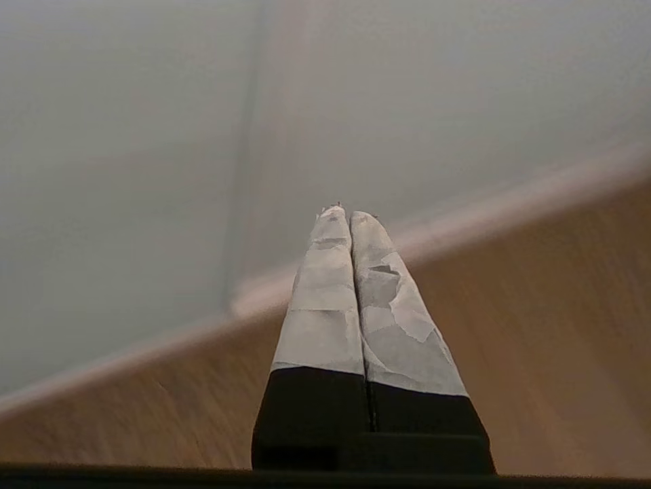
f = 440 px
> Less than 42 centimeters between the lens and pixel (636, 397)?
Nope
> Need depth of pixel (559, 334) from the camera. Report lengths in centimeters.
Approximately 106.4 centimeters
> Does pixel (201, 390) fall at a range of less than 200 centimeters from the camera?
Yep
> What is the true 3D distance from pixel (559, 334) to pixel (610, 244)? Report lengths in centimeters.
Approximately 23.9 centimeters
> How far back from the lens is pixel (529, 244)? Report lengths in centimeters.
Approximately 101.2 centimeters
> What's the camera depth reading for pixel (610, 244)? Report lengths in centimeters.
Approximately 103.6 centimeters
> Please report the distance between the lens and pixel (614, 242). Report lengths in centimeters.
Approximately 103.6 centimeters
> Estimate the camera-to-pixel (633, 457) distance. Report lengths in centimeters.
Approximately 86.3 centimeters
